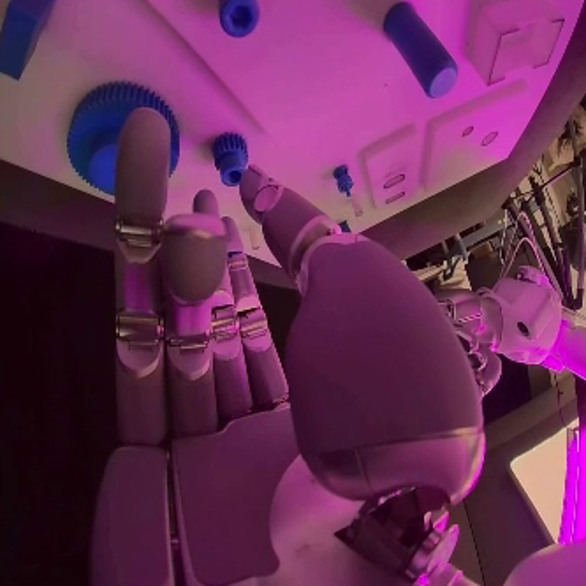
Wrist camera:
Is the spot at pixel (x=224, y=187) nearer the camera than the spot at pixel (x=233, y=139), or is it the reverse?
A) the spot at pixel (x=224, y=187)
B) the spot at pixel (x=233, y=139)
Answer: B
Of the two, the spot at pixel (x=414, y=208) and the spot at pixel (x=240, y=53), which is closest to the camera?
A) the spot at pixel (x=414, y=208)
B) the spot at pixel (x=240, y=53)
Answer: B
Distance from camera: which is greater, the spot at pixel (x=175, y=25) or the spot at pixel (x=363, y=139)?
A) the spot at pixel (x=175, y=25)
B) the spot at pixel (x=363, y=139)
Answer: B
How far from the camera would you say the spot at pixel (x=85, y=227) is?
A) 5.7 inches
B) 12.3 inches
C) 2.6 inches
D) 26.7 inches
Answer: A
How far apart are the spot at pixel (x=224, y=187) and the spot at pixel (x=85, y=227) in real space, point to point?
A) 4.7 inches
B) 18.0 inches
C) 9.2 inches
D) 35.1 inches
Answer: A
